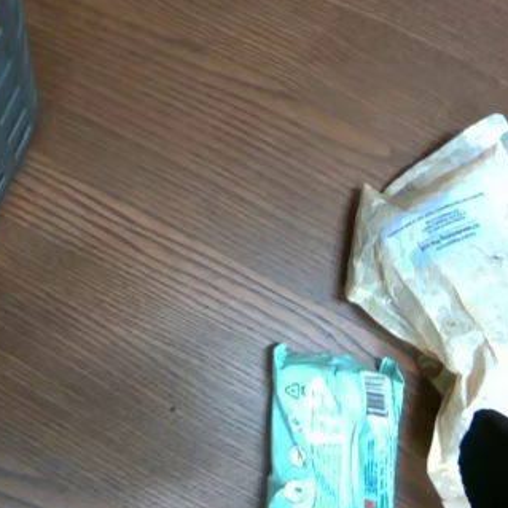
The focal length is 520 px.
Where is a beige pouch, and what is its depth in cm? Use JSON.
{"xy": [480, 279], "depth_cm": 29.1}
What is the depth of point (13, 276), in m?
0.314
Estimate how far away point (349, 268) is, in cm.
32.2
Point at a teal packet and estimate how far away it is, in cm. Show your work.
Location: (338, 400)
Edges: (271, 439), (395, 446)
Size in the image = √((395 - 271)² + (446 - 439)²) = 124 px
True size ≈ 7.0 cm
Distance from the camera = focal length · true size / size in the image = 520 · 7.0 / 124 = 29.4 cm
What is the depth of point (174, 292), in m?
0.322
